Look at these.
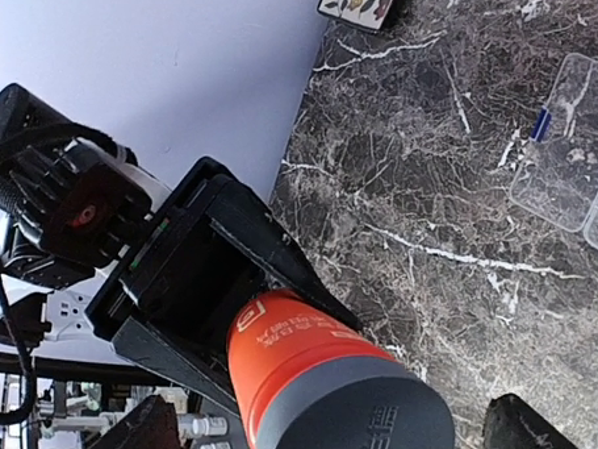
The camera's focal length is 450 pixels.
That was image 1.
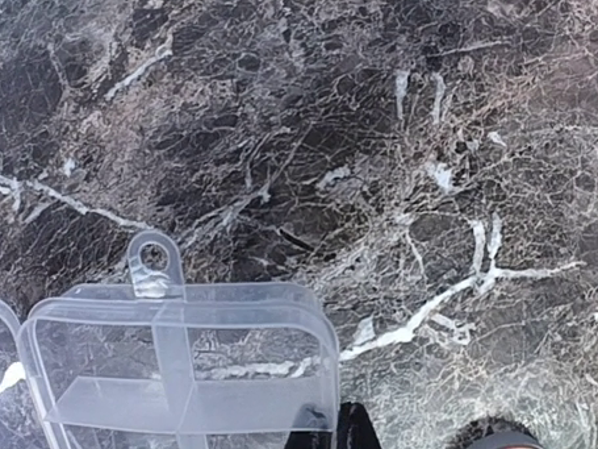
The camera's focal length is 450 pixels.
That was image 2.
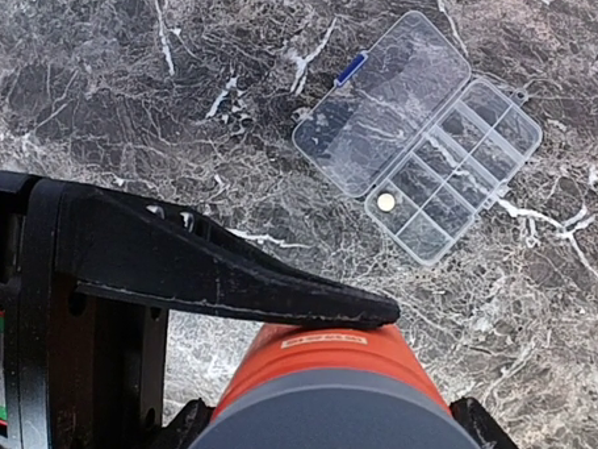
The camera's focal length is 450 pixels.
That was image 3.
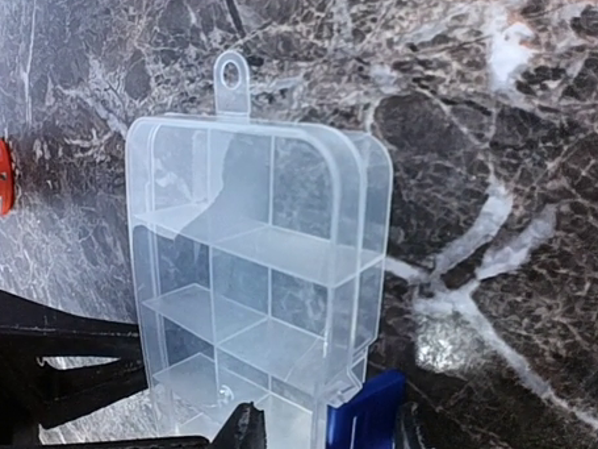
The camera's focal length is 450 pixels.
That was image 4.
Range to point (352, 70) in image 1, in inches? 24.0 inches
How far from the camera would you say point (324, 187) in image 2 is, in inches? 7.6 inches
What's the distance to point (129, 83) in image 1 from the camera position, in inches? 25.6 inches
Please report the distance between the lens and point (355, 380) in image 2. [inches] 7.5 inches
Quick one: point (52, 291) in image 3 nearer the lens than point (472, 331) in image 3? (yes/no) Yes
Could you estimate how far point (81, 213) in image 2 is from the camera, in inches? 8.3 inches
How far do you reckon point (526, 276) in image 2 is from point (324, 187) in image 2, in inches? 3.9 inches
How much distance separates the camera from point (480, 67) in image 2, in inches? 7.3 inches
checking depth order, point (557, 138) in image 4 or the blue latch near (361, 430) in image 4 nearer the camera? Point (557, 138) in image 4
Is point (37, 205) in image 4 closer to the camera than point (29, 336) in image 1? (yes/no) Yes
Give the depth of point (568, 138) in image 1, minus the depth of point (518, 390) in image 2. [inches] 5.6 inches
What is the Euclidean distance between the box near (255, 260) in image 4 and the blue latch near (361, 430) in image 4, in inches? 1.7 inches
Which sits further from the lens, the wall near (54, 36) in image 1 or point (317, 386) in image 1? The wall near (54, 36) in image 1
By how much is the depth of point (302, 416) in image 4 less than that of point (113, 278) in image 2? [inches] 3.7 inches
